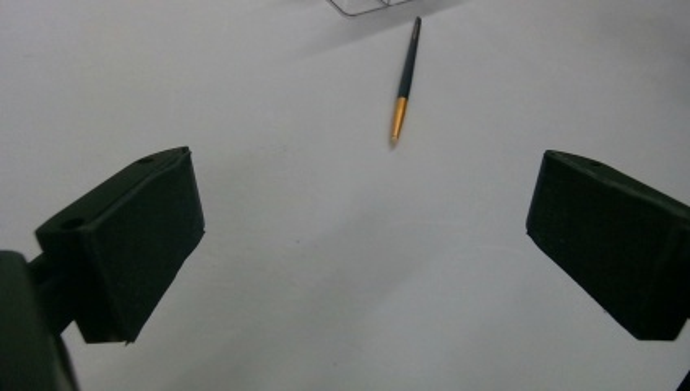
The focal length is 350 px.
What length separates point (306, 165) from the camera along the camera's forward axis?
0.664 ft

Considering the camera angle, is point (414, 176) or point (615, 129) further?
point (615, 129)

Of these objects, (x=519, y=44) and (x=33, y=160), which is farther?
(x=519, y=44)

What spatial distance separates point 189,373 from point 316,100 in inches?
6.61

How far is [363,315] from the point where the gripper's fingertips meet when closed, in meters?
0.08

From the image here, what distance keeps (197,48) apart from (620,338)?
0.30m

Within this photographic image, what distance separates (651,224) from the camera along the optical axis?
0.210 feet

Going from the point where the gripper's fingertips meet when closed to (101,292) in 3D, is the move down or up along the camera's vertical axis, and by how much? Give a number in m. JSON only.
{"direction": "down", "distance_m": 0.021}

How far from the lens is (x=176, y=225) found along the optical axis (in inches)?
3.16

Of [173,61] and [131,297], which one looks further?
[173,61]

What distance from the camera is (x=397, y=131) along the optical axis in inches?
8.78

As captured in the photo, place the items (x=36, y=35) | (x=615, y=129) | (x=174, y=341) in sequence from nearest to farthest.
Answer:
(x=174, y=341)
(x=36, y=35)
(x=615, y=129)

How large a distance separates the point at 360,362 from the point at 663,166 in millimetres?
261

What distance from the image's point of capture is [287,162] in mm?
202

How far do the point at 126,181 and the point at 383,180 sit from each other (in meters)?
0.15

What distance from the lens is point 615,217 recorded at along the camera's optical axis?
7.0 centimetres

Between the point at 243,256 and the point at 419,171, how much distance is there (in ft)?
0.37

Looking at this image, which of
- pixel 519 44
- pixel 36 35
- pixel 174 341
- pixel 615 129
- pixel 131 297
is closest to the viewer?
pixel 131 297

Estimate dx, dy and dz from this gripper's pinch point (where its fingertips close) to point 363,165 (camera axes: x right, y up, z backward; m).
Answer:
(0.006, 0.013, -0.101)

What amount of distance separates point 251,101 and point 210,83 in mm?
30

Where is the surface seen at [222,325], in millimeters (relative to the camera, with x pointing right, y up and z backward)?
(-53, -55, -151)

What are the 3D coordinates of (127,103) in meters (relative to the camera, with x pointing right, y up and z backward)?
(-0.128, 0.054, -0.206)

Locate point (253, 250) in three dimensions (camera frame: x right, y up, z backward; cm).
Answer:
(-4.4, -2.6, -17.1)

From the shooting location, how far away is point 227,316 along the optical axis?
0.15 m

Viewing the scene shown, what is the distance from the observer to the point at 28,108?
194 millimetres

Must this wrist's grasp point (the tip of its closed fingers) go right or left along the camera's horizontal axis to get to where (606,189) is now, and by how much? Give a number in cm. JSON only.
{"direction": "right", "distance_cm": 4.9}

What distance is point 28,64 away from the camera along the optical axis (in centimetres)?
21.0
